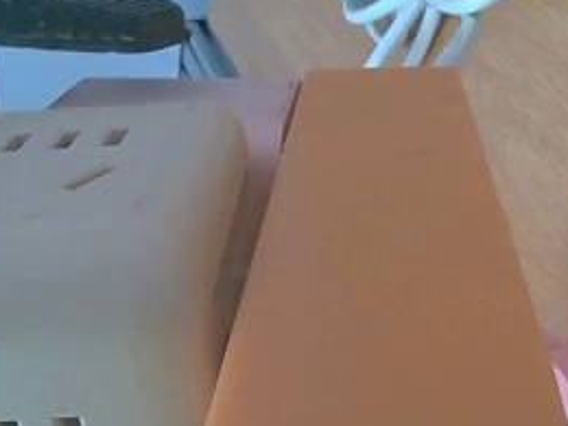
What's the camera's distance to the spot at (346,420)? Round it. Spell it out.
eight centimetres
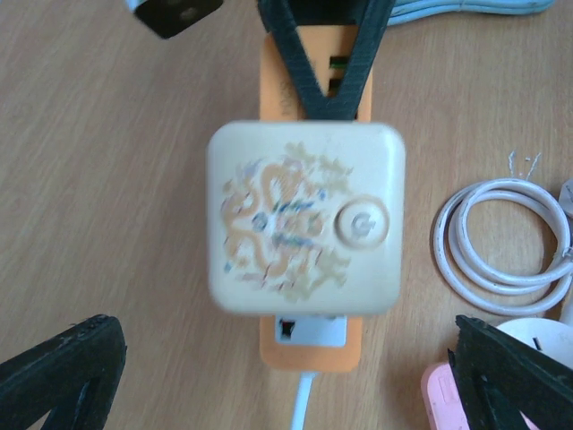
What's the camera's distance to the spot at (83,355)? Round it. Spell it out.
seven centimetres
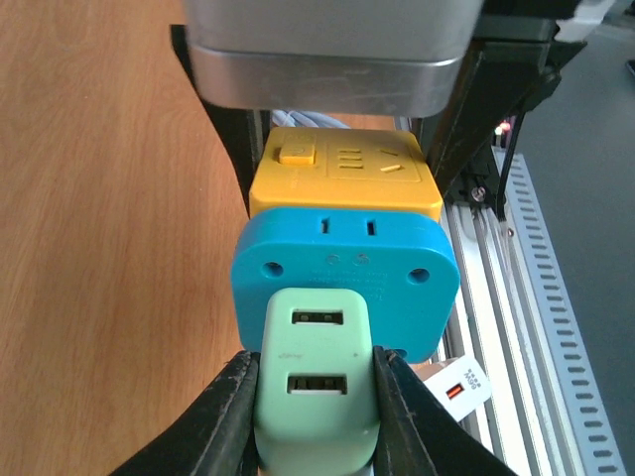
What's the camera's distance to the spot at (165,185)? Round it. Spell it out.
thirty-two centimetres
